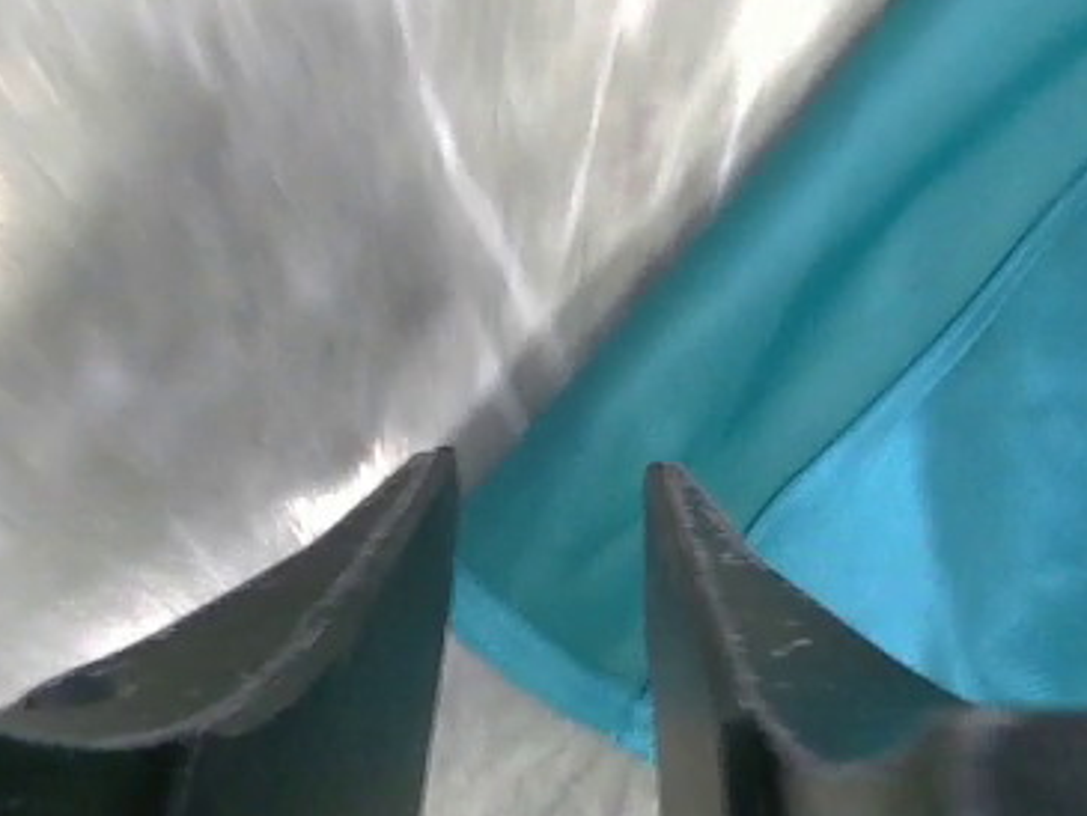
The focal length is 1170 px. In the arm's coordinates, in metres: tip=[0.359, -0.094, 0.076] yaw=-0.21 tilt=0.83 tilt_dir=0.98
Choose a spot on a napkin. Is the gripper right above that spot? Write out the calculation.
Napkin: pixel (1046, 314)
Where the gripper would land: (425, 405)
Offset right in the image ≈ 0.139 m
Offset up in the image ≈ 0.013 m
Image right, in the arm's axes = (cos(yaw), sin(yaw)) = (cos(-0.21), sin(-0.21)) = (0.978, -0.208)
Image up, in the arm's axes = (-sin(yaw), cos(yaw)) = (0.208, 0.978)
Move = offset right × image right + offset up × image up = 0.139 × (0.978, -0.208) + 0.013 × (0.208, 0.978) = (0.139, -0.016) m
New position = tip + move = (0.359, -0.094) + (0.139, -0.016) = (0.498, -0.110) m
Length of the move = √(0.139² + (-0.016)²) = 0.140 m
Lined up (within 0.02 m)? 0.140 ≥ 0.02, so no
